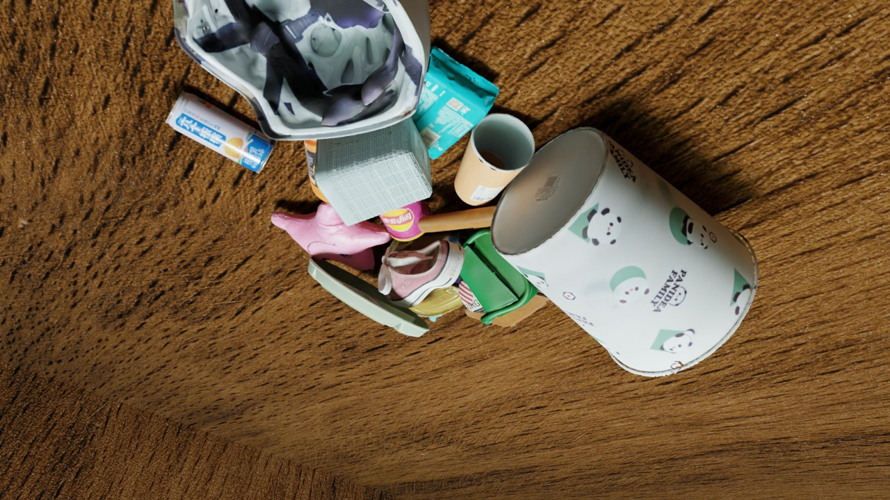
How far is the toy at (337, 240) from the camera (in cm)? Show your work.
Edge pixels: (271, 215), (373, 258)
Real size ~ 17.6 cm
Apparent size = sqrt((373 - 271)**2 + (258 - 215)**2) = 111 px
Focal length ~ 640 px
Depth = focal length * real size / apparent size = 640 * 17.6 / 111 = 101.5 cm
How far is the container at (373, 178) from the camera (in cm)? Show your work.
Edge pixels: (317, 185), (429, 158)
Real size ~ 13.3 cm
Apparent size = sqrt((429 - 317)**2 + (185 - 158)**2) = 115 px
Depth = focal length * real size / apparent size = 640 * 13.3 / 115 = 74.0 cm
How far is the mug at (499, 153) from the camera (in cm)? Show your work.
Edge pixels: (524, 123), (456, 193)
Real size ~ 12.3 cm
Apparent size = sqrt((524 - 456)**2 + (193 - 123)**2) = 98 px
Depth = focal length * real size / apparent size = 640 * 12.3 / 98 = 80.3 cm
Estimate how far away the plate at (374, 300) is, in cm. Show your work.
Edge pixels: (308, 261), (423, 334)
Real size ~ 22.4 cm
Apparent size = sqrt((423 - 308)**2 + (334 - 261)**2) = 136 px
Depth = focal length * real size / apparent size = 640 * 22.4 / 136 = 105.4 cm
